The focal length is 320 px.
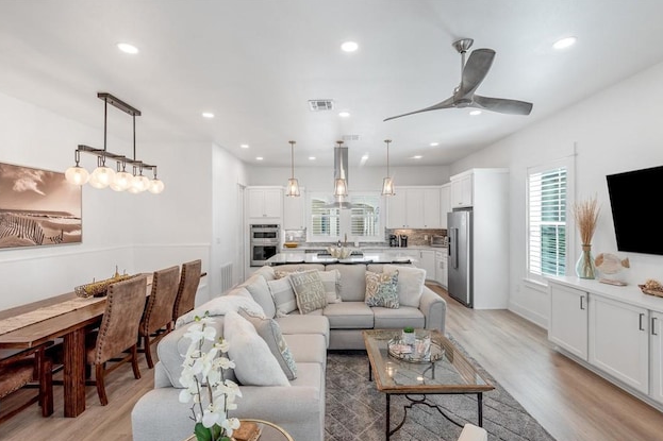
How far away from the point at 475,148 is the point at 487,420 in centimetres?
512

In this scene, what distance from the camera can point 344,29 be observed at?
90.6 inches

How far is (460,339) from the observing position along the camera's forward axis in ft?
13.3

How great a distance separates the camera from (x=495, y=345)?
12.6ft

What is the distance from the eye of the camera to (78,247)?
437cm

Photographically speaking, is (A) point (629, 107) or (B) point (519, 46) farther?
(A) point (629, 107)

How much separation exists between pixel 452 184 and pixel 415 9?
485cm

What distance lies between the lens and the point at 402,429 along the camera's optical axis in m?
2.28

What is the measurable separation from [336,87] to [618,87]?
292 centimetres

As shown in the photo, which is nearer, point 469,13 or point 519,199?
point 469,13

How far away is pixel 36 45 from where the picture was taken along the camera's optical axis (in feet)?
8.24

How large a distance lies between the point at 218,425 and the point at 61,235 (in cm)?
425

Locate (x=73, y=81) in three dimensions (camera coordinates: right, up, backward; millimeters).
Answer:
(-2556, 1383, -3148)

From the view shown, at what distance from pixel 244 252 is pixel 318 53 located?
5.72 m

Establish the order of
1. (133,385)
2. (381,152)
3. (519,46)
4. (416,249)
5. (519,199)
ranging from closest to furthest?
1. (519,46)
2. (133,385)
3. (519,199)
4. (381,152)
5. (416,249)

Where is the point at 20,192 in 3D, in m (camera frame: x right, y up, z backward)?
(-3.47, 0.31, -3.54)

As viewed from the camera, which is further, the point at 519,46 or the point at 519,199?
the point at 519,199

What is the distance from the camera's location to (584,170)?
3.77 m

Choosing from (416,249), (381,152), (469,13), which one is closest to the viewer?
(469,13)

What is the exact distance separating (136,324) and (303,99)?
290 cm

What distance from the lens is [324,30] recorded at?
2318 mm

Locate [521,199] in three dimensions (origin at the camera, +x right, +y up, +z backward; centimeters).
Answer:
(304, 34, -507)

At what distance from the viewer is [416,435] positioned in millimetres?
2226
